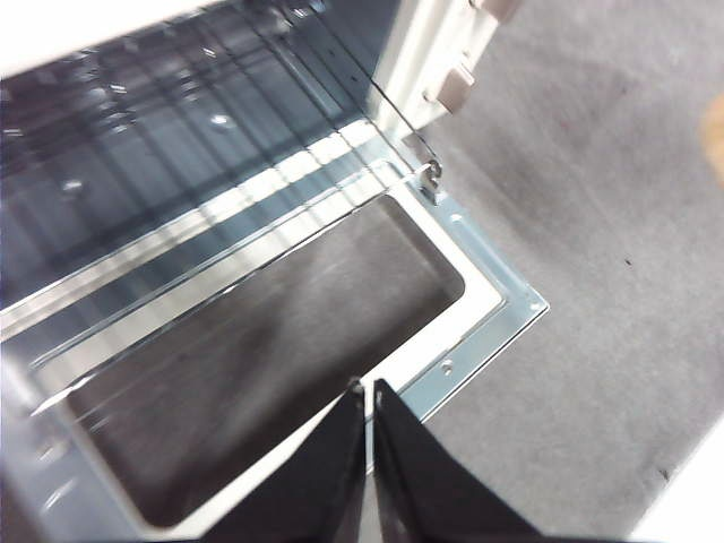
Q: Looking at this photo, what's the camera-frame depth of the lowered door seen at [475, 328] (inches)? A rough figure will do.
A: 13 inches
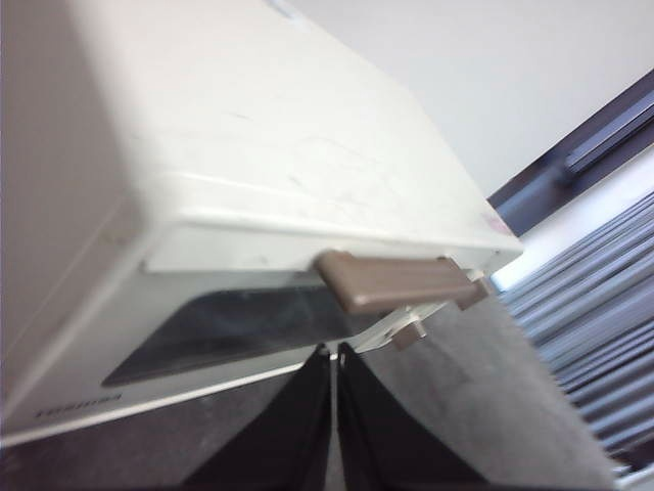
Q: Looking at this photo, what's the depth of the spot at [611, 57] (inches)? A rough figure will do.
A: 35 inches
